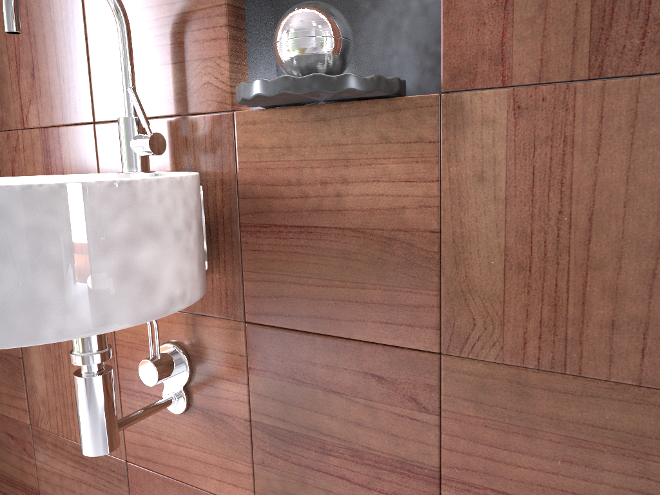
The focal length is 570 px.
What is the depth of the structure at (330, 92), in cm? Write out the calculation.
Endpoints: (236, 94), (404, 80)
Physical span ≈ 22.2 cm
Apparent span = √((404 − 236)² + (94 − 80)²) = 169 px
Distance from the camera = focal length × physical span ÷ apparent span = 570 × 22.2 ÷ 169 = 74.9 cm
